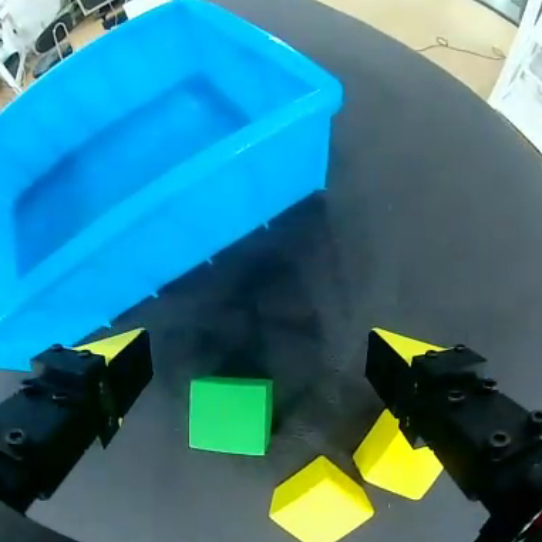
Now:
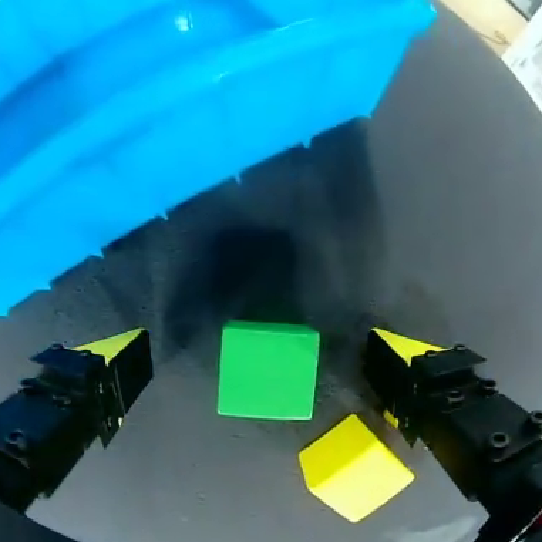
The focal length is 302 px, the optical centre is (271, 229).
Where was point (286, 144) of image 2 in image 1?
[248, 228]
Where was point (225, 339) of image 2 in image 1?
[193, 390]
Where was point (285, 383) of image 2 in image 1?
[241, 423]
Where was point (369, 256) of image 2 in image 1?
[327, 317]
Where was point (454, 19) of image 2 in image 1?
[416, 64]
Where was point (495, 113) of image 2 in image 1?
[459, 153]
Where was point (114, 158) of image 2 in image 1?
[103, 256]
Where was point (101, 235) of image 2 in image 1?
[108, 311]
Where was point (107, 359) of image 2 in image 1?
on the gripper
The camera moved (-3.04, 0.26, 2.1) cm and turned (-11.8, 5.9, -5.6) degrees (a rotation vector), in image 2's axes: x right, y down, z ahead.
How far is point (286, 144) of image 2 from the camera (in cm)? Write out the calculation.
Match in image 1: (248, 228)
Lens distortion: small
Corrected for the turn = (248, 228) rotated by (11.8, -5.9, 5.6) degrees = (219, 161)
Shift in x = 219 - 286 = -67 px
Pixels from centre = 219 - 271 = -52 px
Depth = (focal length * move right - pixels from centre * move ahead) / shift = (302 * (-3.04) - (-52) * 2.1) / (-67) = (-918.08 - (-109.2)) / (-67) = -808.88 / (-67) = 12.1 cm
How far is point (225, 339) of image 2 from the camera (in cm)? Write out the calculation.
Match in image 1: (193, 390)
Lens distortion: too large to triangulate
Depth by eye ~ 8.3 cm
